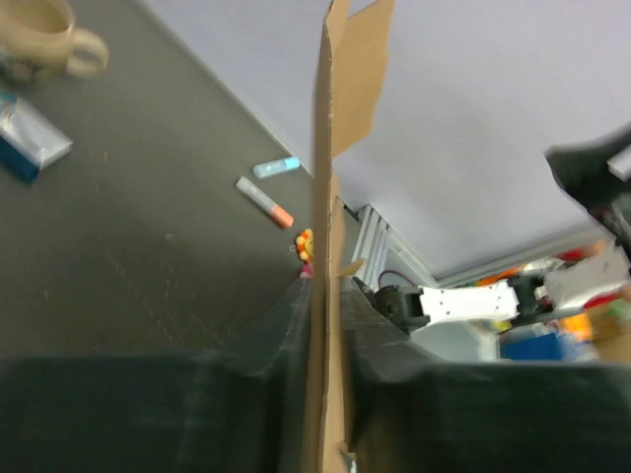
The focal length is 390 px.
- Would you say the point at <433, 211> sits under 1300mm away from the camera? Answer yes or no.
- yes
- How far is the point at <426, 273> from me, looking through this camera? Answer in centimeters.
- approximately 98.7cm
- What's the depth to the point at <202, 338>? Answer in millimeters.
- approximately 505mm
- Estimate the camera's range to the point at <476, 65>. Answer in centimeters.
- approximately 64.0cm
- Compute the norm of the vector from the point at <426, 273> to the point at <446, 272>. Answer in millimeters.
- approximately 60mm
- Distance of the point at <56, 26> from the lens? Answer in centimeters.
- approximately 44.0cm
